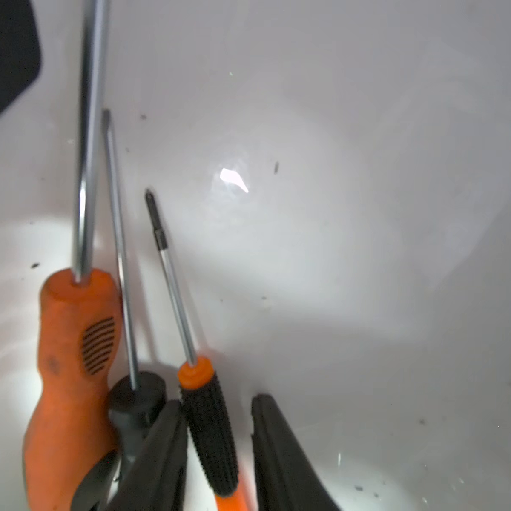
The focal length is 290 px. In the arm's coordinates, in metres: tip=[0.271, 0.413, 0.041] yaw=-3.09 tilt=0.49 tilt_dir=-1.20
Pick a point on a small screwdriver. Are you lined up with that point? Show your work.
Small screwdriver: at (202, 394)
Going straight down, the gripper lands at: (220, 414)
Error right in the picture ≈ -0.003 m
Error up in the picture ≈ 0.012 m
Picture right, in the arm's axes = (cos(yaw), sin(yaw)) = (cos(-3.09), sin(-3.09)) = (-0.999, -0.052)
Picture up, in the arm's axes = (-sin(yaw), cos(yaw)) = (0.052, -0.999)
Move = error right × picture right + error up × picture up = -0.003 × (-0.999, -0.052) + 0.012 × (0.052, -0.999) = (0.004, -0.012) m
Goal = tip + move = (0.271, 0.413) + (0.004, -0.012) = (0.275, 0.401) m
Length of the move = √(0.004² + (-0.012)²) = 0.013 m
Lined up (within 0.02 m)? 0.013 < 0.02, so yes
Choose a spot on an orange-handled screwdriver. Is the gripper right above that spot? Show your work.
Orange-handled screwdriver: at (68, 449)
Going straight down, the gripper lands at: (220, 414)
Error right in the picture ≈ -0.044 m
Error up in the picture ≈ -0.006 m
Picture right, in the arm's axes = (cos(yaw), sin(yaw)) = (cos(-3.09), sin(-3.09)) = (-0.999, -0.052)
Picture up, in the arm's axes = (-sin(yaw), cos(yaw)) = (0.052, -0.999)
Move = error right × picture right + error up × picture up = -0.044 × (-0.999, -0.052) + (-0.006) × (0.052, -0.999) = (0.044, 0.008) m
Goal = tip + move = (0.271, 0.413) + (0.044, 0.008) = (0.315, 0.421) m
Length of the move = √(0.044² + 0.008²) = 0.045 m
Lined up (within 0.02 m)? 0.045 ≥ 0.02, so no
